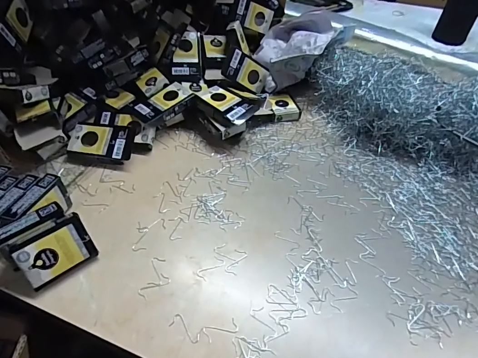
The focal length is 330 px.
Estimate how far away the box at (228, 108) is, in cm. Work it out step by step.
Endpoints: (197, 93), (257, 110)
Actual size ~ 10.1 cm
Apparent size = sqrt((257 - 197)**2 + (110 - 93)**2) = 62 px
Depth = focal length * actual size / apparent size = 330 * 10.1 / 62 = 53.8 cm
